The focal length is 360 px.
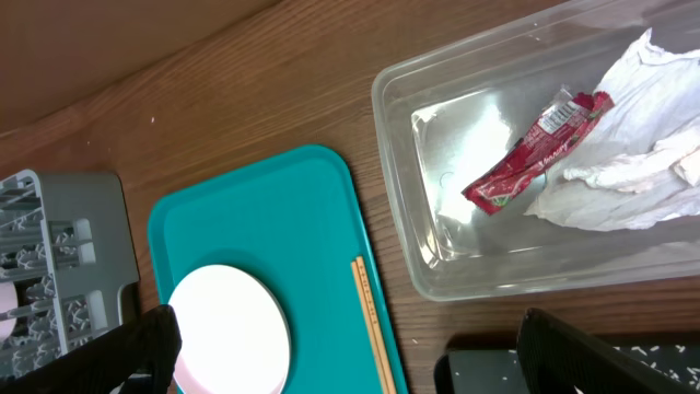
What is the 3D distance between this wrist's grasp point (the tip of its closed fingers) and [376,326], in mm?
303

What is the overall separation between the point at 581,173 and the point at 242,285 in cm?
37.8

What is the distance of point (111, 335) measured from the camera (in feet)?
0.239

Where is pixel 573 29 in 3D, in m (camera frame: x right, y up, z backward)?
(0.200, 0.147, -0.310)

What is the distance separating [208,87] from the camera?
1.540 ft

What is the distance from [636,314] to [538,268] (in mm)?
85

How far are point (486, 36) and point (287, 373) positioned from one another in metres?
0.394

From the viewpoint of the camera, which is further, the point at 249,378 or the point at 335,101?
the point at 249,378

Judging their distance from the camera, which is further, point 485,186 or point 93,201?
point 93,201

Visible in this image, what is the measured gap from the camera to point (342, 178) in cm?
39.7

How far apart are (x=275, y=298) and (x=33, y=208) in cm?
40.4

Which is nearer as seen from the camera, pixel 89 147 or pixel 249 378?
pixel 249 378

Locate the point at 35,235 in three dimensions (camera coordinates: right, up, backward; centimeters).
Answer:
(-47.9, -6.2, -54.0)

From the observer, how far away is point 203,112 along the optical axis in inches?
18.54

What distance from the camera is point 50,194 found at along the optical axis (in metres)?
0.433

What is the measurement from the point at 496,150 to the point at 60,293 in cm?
51.4

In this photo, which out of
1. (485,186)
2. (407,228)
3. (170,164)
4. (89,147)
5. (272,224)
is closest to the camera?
(407,228)

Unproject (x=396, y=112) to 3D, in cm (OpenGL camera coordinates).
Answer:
(5.2, 8.7, -36.9)

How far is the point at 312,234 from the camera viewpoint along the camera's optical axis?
411mm

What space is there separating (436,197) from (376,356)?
180mm

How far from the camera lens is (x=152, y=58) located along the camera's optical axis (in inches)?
19.32

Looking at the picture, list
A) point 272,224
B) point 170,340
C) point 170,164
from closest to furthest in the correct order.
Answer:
point 170,340 → point 272,224 → point 170,164

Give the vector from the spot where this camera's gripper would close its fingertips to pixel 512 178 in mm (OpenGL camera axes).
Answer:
(149, 50, -223)

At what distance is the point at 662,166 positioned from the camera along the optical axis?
0.278m

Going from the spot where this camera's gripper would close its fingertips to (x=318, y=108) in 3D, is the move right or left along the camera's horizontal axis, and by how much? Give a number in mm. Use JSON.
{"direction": "left", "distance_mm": 32}

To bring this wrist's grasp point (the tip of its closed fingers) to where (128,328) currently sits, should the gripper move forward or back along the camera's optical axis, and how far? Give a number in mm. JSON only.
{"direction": "back", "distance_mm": 18}

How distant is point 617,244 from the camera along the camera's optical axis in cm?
30.7
